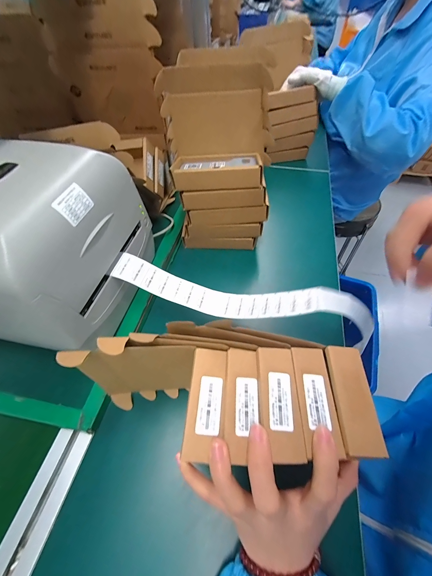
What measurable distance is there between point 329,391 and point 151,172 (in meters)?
0.421

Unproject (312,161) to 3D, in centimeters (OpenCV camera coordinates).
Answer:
(31.2, -39.6, 79.1)

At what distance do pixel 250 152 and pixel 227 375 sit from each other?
36.7 centimetres

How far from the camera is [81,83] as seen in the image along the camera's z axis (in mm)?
396

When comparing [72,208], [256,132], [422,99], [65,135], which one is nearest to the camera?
[72,208]

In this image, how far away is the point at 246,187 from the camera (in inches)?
14.61

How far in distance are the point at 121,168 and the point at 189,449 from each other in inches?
12.48

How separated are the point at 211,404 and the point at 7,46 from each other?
572 millimetres

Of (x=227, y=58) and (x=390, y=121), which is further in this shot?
(x=390, y=121)

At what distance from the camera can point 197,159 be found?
0.416 meters

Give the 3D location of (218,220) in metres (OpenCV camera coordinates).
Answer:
(0.007, -0.108, 0.413)

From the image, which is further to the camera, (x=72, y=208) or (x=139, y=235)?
(x=139, y=235)

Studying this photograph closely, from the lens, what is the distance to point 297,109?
57.5 cm

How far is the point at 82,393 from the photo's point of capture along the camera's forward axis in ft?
0.978

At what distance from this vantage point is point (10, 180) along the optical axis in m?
0.245

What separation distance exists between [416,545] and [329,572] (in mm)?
80

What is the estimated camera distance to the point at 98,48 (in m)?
0.376

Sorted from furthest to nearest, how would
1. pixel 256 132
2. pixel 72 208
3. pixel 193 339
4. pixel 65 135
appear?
pixel 256 132 → pixel 65 135 → pixel 72 208 → pixel 193 339

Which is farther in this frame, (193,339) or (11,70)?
(11,70)

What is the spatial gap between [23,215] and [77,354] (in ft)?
0.435

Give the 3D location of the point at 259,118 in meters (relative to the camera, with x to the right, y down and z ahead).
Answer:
(0.067, -0.246, 0.377)

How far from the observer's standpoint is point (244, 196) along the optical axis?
0.382 meters

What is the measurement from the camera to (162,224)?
19.09 inches
